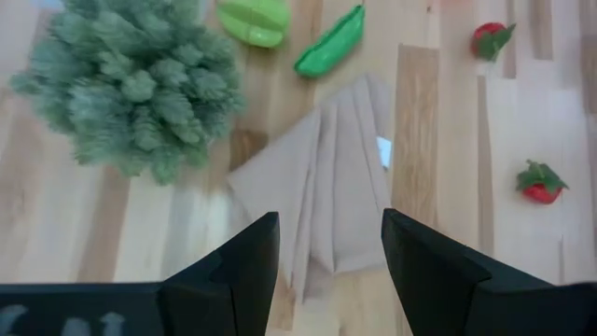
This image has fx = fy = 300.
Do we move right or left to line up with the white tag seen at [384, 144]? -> right
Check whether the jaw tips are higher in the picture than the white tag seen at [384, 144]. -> nope
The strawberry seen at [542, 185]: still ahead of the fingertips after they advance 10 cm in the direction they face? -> yep
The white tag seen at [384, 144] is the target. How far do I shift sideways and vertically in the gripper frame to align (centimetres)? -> right: 7.3 and down: 2.4
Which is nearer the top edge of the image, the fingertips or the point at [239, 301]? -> the fingertips
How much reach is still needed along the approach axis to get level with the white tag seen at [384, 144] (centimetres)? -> 20.1
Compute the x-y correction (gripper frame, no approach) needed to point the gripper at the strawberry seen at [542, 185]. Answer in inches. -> right: 8.7 and down: 2.2
